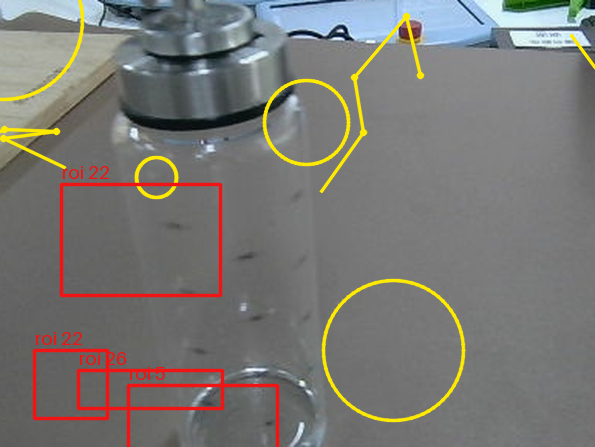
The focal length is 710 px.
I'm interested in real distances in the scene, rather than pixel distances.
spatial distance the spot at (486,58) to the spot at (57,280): 0.414 m.
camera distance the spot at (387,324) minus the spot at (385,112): -0.197 m.
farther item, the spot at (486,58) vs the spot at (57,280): The spot at (486,58).
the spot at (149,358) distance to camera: 0.343 m.
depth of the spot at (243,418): 0.262 m.
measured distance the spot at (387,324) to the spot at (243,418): 0.109 m.
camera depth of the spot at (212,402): 0.258 m.
